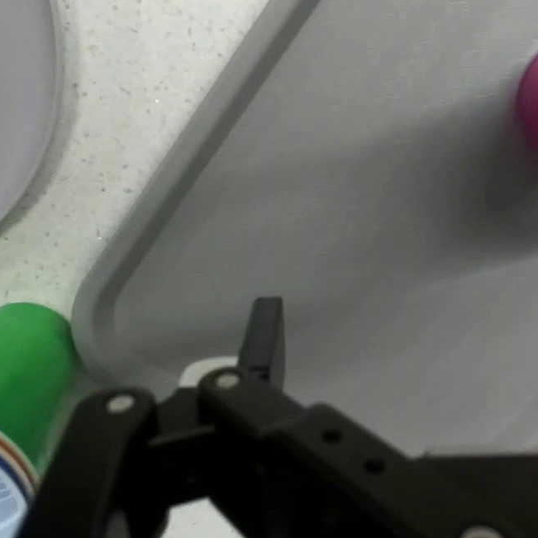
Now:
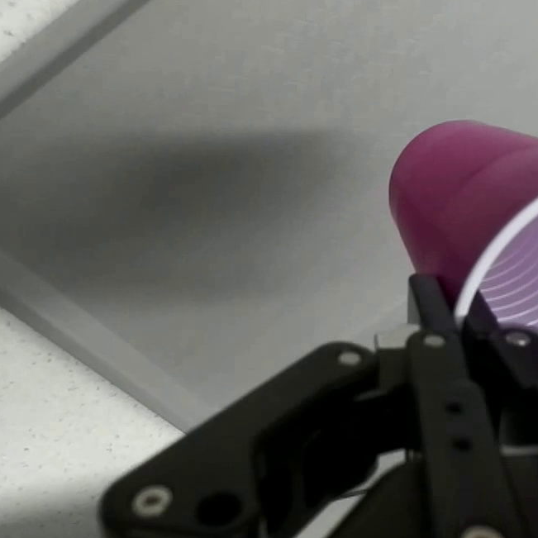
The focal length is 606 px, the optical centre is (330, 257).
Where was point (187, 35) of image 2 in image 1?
[274, 146]
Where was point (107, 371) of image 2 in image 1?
hidden
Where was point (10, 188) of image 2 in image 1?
[161, 319]
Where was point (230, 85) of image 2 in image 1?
[326, 179]
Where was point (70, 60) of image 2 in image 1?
[182, 198]
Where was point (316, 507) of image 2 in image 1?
on the gripper
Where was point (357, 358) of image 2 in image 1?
on the gripper
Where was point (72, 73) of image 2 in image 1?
[186, 209]
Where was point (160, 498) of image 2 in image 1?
on the gripper
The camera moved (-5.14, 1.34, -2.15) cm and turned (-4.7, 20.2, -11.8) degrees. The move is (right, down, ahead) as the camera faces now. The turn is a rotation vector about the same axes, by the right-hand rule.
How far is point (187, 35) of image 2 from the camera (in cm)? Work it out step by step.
Match in image 1: (274, 146)
Lens distortion: small
With the camera's turn undone = (274, 146) rotated by (4.7, -20.2, 11.8) degrees = (73, 46)
Parallax in x = 73 - 187 = -114 px
Pixels from centre = 73 - 330 = -257 px
Depth = (focal length * move right - pixels from centre * move ahead) / parallax = (606 * (-5.14) - (-257) * (-2.15)) / (-114) = (-3114.84 - 552.55) / (-114) = -3667.39 / (-114) = 32.2 cm
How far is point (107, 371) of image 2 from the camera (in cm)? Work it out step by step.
Match in image 1: hidden, so can't triangulate
Depth by eye ≈ 41.3 cm
